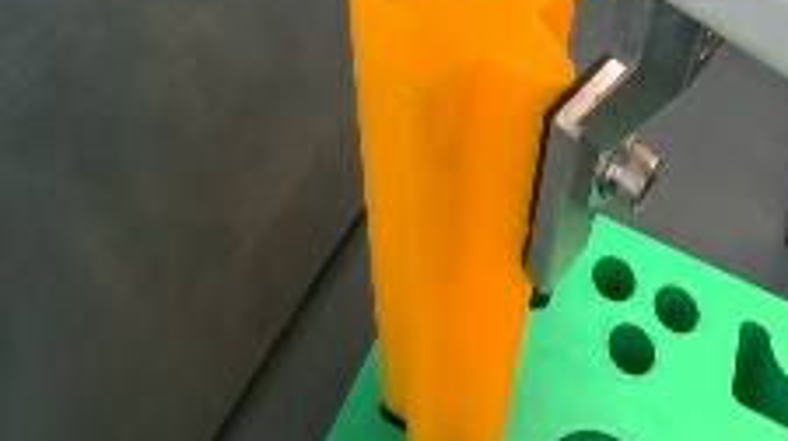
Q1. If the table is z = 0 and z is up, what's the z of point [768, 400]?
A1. approx. 31 mm

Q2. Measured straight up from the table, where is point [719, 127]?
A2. approx. 0 mm

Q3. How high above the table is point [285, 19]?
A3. approx. 81 mm

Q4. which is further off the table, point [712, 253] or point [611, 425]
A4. point [611, 425]

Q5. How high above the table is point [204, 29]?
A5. approx. 98 mm

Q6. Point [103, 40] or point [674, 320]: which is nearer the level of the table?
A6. point [674, 320]

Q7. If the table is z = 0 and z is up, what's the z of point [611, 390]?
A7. approx. 50 mm

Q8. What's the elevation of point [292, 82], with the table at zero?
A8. approx. 63 mm

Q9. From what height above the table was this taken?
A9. approx. 268 mm

